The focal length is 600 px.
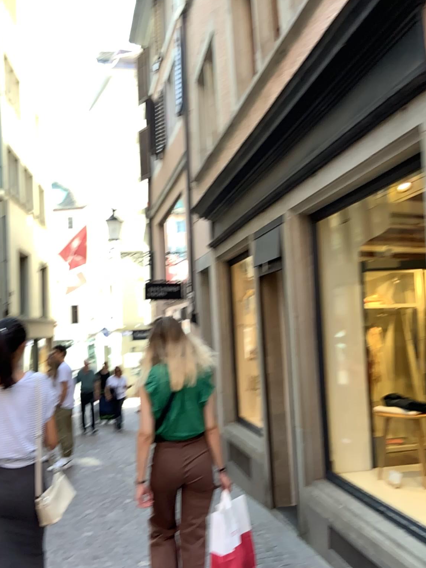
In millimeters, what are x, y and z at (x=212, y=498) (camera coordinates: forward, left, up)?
(3116, 4, -1126)

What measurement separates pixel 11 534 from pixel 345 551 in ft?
6.85

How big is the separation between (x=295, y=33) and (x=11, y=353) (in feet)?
10.2

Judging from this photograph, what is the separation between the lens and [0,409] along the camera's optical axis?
2769 mm

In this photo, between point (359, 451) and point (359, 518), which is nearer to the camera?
point (359, 518)

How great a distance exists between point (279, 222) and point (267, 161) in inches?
20.7

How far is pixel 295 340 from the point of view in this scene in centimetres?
453

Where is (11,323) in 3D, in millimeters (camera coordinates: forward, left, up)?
(2820, 943, -184)

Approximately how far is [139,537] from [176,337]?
7.82 feet

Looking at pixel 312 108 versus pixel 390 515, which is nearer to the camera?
pixel 390 515

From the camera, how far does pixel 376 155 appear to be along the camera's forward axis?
318cm

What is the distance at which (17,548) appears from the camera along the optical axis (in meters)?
2.86

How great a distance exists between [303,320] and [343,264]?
0.53m

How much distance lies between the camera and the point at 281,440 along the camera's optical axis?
4.82m

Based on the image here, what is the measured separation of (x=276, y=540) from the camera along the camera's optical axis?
4398 millimetres

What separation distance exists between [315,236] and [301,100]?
3.44 feet

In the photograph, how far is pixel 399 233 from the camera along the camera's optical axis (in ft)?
15.6

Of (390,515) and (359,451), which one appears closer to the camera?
(390,515)

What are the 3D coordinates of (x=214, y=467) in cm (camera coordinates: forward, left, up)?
(312, -1, -97)

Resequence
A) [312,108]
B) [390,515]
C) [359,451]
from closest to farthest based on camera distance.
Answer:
[390,515] < [312,108] < [359,451]

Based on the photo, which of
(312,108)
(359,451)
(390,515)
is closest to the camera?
(390,515)

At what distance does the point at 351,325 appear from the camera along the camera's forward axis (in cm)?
454

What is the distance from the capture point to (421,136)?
2.75 m
